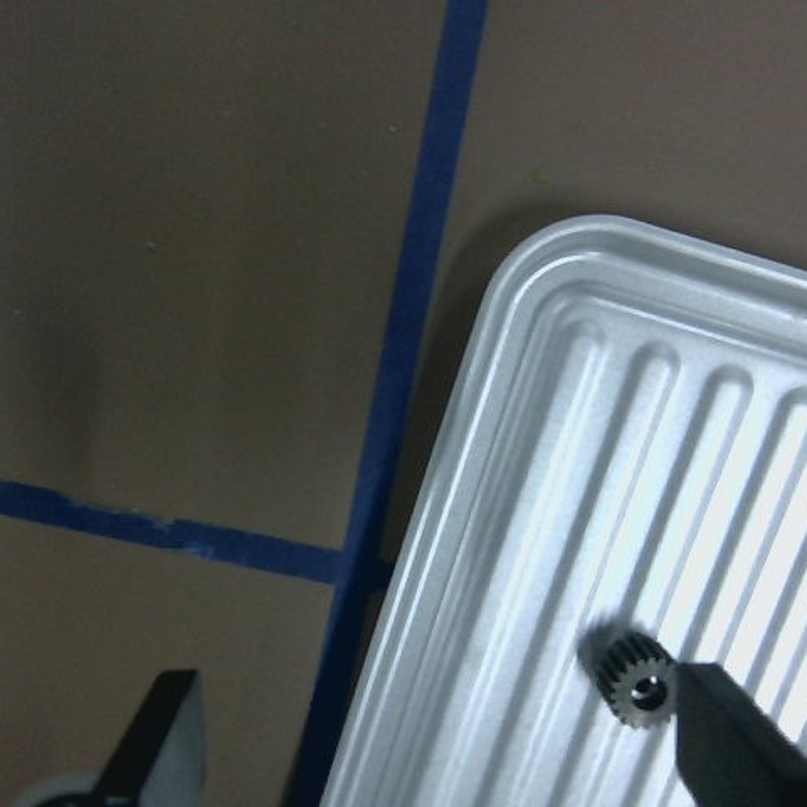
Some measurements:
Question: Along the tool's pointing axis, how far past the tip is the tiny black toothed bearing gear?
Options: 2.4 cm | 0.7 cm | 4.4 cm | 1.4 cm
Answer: 4.4 cm

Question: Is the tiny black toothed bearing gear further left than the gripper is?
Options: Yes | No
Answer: No

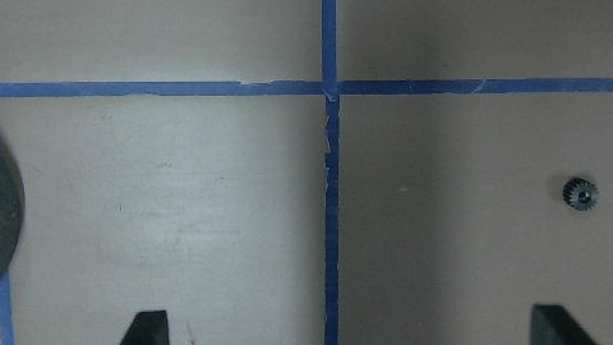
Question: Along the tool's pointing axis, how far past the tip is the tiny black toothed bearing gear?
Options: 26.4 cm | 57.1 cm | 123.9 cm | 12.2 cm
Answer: 26.4 cm

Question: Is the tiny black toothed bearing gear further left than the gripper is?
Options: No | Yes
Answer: No

